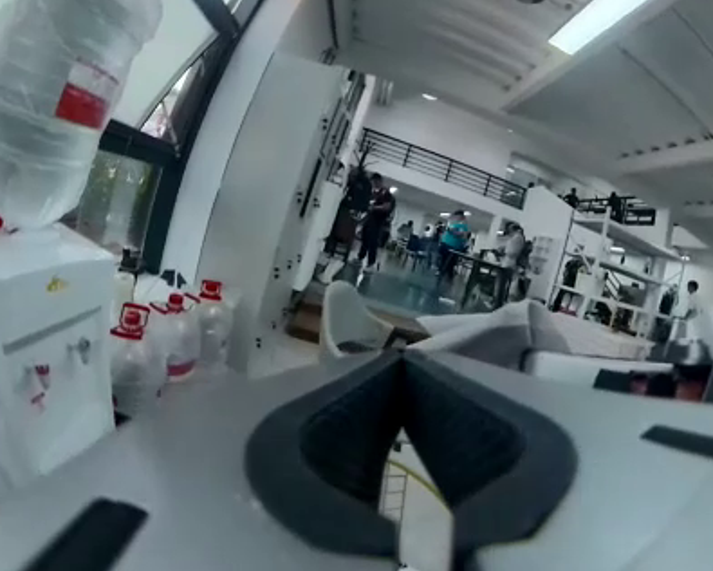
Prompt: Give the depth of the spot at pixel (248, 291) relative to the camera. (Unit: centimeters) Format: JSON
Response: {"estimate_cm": 152.2}

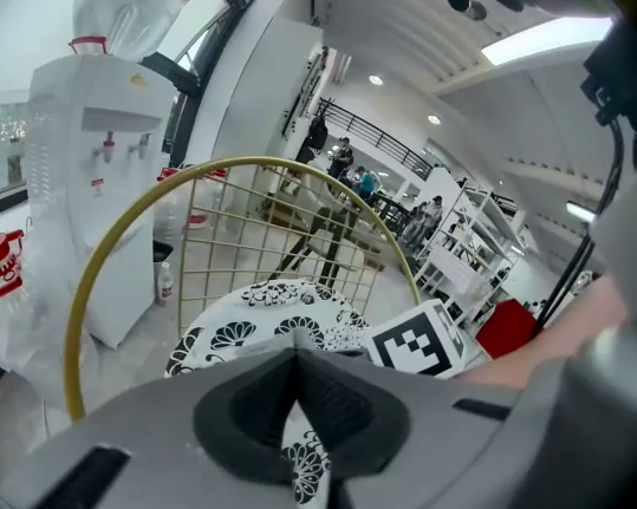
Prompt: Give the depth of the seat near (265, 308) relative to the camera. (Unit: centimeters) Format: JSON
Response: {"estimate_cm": 26.0}

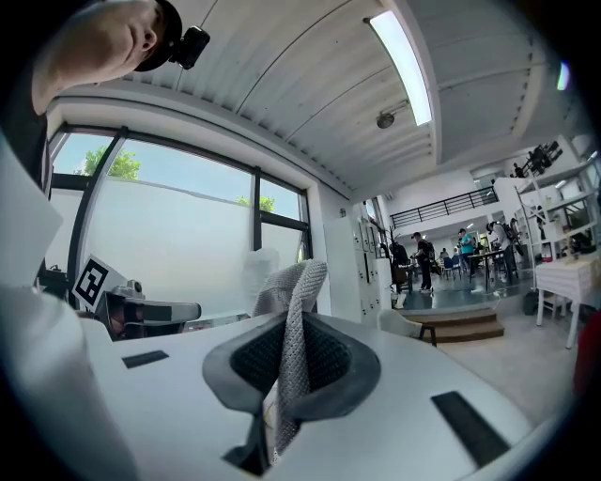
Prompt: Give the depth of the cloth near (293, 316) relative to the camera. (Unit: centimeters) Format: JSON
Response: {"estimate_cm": 8.8}

